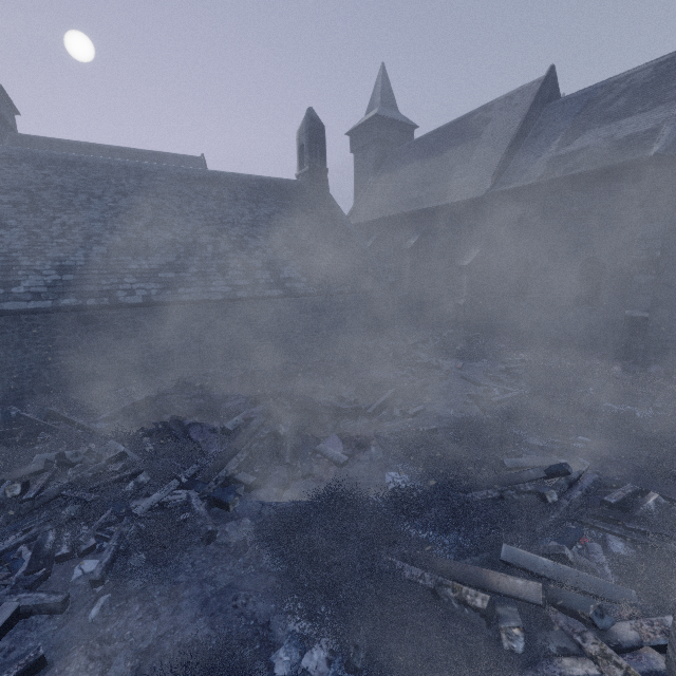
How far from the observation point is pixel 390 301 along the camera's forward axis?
16797 mm

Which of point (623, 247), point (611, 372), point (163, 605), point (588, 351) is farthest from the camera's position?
point (588, 351)

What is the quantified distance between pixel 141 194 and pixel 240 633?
16730mm

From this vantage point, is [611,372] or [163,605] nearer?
[163,605]

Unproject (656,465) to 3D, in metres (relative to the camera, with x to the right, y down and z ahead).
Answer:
(5.77, 2.30, 6.12)

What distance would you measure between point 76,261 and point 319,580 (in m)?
13.0

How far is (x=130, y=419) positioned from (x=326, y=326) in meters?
9.02

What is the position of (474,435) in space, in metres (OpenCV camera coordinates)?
(2.88, 2.06, 7.12)

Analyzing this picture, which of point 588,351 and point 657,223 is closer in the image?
point 657,223

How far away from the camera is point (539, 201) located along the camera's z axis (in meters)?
14.6

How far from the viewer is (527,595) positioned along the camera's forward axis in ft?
11.4

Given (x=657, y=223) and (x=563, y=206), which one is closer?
(x=657, y=223)

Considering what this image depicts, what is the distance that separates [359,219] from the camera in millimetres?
25219

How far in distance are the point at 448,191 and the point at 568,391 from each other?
13215 mm

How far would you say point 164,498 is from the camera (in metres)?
5.65

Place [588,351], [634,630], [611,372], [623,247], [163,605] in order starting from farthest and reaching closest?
[588,351] > [623,247] > [611,372] > [163,605] > [634,630]

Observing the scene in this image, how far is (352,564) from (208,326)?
10644mm

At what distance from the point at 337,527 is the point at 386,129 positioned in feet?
96.7

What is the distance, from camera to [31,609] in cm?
388

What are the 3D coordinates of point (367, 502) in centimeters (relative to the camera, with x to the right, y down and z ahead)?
(47, 263, 542)

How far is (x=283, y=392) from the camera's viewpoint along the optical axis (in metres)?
9.50

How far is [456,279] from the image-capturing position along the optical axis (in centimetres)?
1842

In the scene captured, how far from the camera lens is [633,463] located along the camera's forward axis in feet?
22.1
